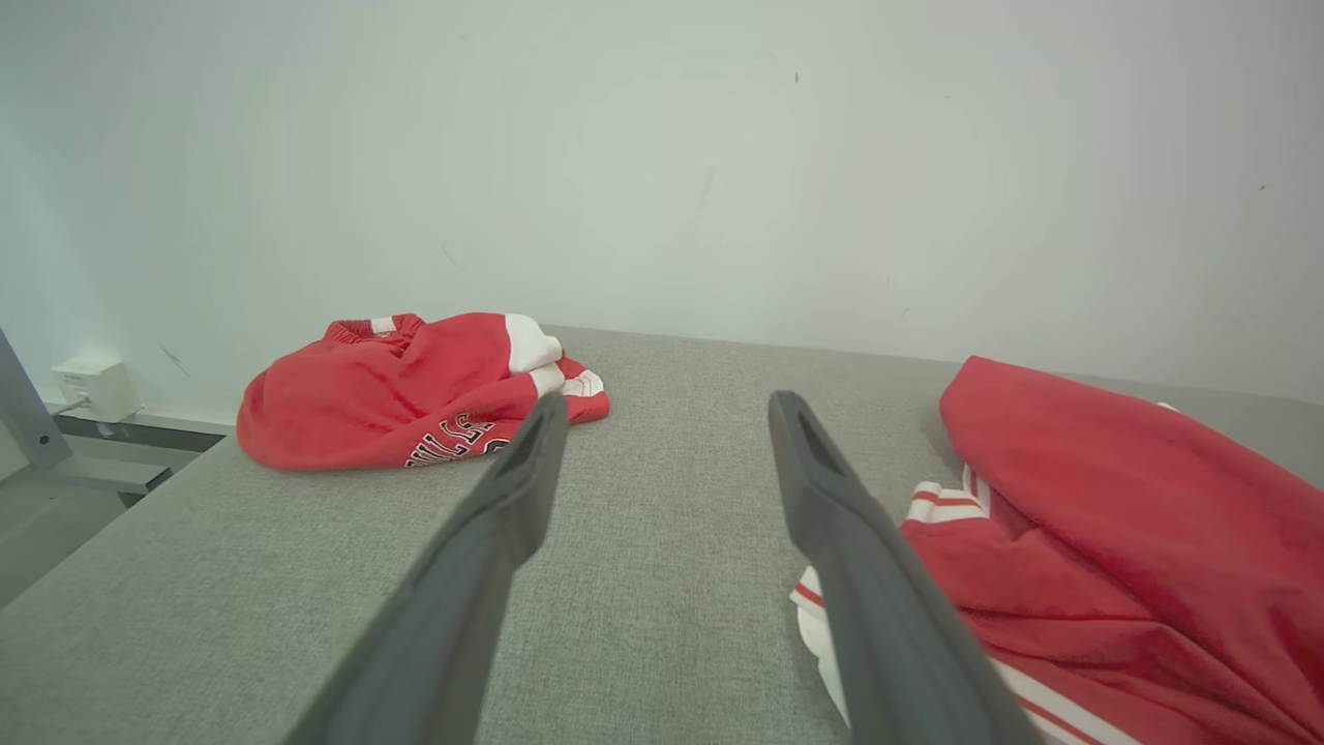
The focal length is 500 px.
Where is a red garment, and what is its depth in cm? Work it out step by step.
Position in the image: (411, 391)
Opposite edges: (244, 395), (601, 384)
Size in the image = √((601 − 244)² + (395 − 384)²) = 357 px
Actual size ≈ 23.6 cm
Depth = focal length × actual size ÷ size in the image = 500 × 23.6 ÷ 357 = 33.1 cm
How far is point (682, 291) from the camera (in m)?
0.636
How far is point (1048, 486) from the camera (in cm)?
25.5
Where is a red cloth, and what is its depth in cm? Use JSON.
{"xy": [1133, 577], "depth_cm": 20.9}
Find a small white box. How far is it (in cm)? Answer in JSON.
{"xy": [108, 386], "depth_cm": 71.7}
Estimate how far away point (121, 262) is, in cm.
65.7
